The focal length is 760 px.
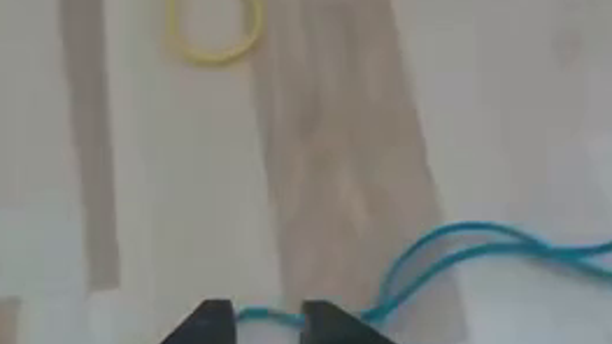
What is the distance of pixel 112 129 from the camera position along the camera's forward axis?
22.1cm

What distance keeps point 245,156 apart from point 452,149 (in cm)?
5.9

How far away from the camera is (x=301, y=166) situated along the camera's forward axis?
0.219m

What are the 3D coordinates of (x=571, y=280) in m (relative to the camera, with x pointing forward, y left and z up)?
(0.211, -0.069, -0.029)

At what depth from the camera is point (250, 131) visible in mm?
223

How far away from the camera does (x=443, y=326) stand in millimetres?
203

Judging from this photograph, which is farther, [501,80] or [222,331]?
[501,80]

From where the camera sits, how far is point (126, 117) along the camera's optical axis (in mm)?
223

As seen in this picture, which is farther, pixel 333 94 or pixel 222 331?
pixel 333 94

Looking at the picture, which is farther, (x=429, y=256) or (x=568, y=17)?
(x=568, y=17)

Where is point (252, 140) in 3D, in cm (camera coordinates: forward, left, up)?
(22.2, 1.6, 0.9)

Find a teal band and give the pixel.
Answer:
(552,256)

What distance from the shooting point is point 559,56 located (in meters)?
0.239

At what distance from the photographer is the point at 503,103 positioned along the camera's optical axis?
0.232 metres

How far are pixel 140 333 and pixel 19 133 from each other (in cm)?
7.2

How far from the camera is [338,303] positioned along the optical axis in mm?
204

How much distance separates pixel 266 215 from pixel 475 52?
82 millimetres

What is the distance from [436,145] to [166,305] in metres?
0.089
